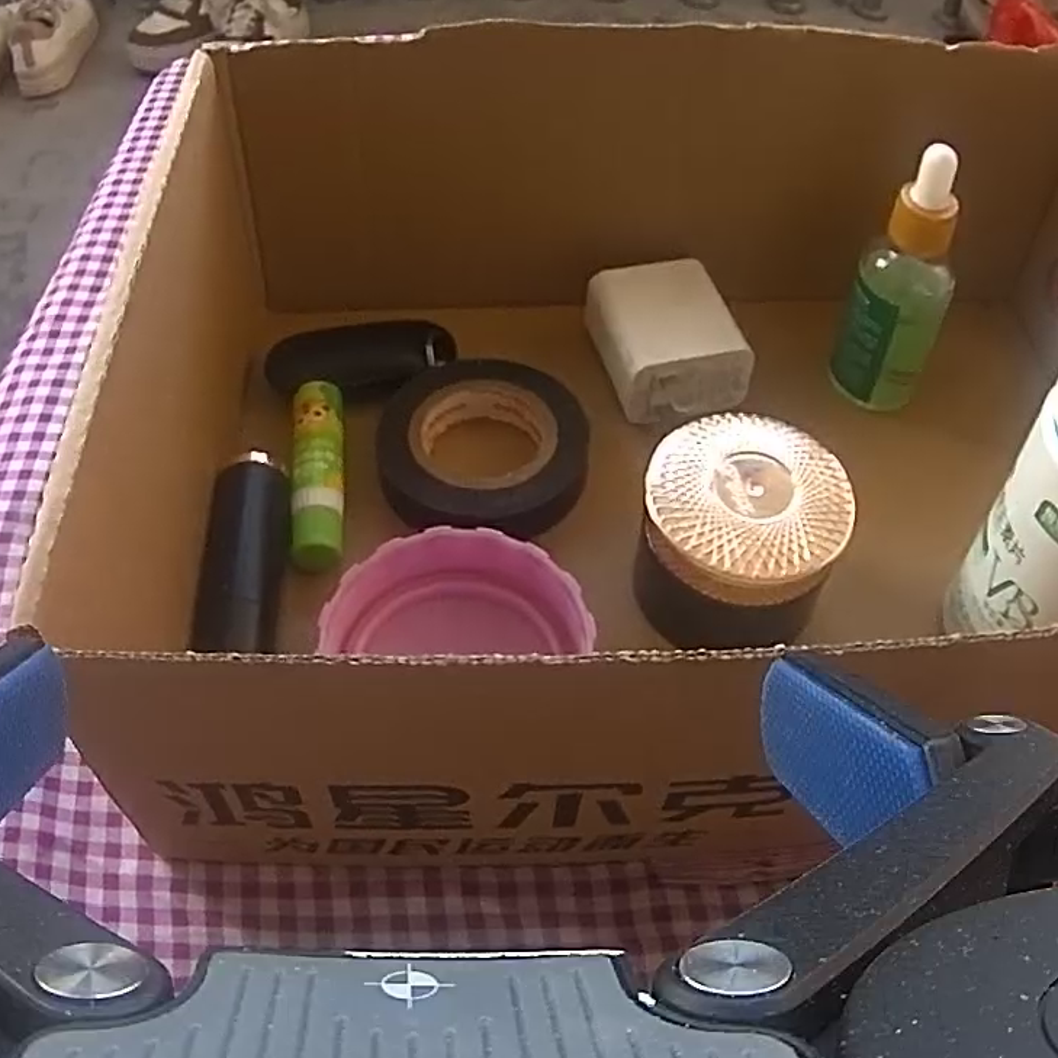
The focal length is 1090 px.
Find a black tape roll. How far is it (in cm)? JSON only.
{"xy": [527, 499], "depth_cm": 30.4}
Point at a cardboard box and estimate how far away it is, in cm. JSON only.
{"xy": [463, 173], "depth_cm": 34.1}
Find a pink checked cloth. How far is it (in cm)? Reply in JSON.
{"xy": [67, 835], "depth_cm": 25.1}
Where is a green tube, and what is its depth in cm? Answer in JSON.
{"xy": [318, 415], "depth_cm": 33.1}
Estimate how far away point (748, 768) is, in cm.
20.0
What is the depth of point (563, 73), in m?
0.316
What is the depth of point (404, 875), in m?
0.242
